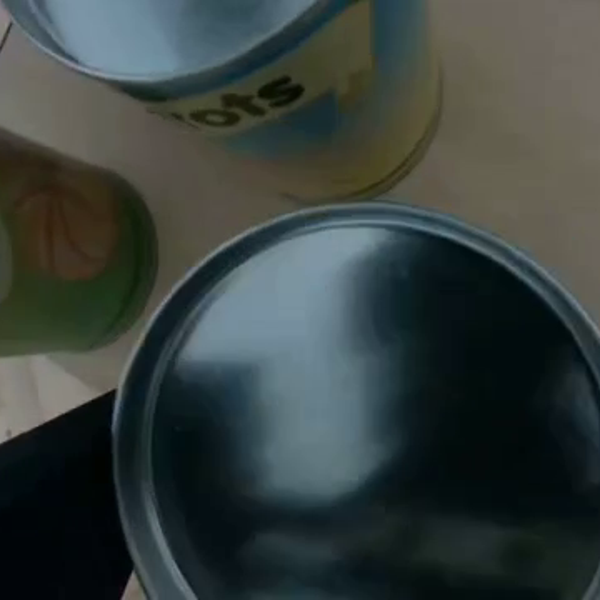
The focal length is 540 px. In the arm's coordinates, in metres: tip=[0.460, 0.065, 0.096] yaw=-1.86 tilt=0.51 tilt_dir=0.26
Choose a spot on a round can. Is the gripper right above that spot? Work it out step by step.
Round can: at (382, 435)
Going straight down, the gripper lands at: (385, 400)
Error right in the picture ≈ 0.006 m
Error up in the picture ≈ -0.002 m
Picture right, in the arm's axes = (cos(yaw), sin(yaw)) = (cos(-1.86), sin(-1.86)) = (-0.285, -0.958)
Picture up, in the arm's axes = (-sin(yaw), cos(yaw)) = (0.958, -0.285)
Move = error right × picture right + error up × picture up = 0.006 × (-0.285, -0.958) + (-0.002) × (0.958, -0.285) = (-0.004, -0.005) m
Target = tip + move = (0.460, 0.065) + (-0.004, -0.005) = (0.456, 0.060) m
Length of the move = √((-0.004)² + (-0.005)²) = 0.006 m
Lined up (within 0.02 m)? 0.006 < 0.02, so yes
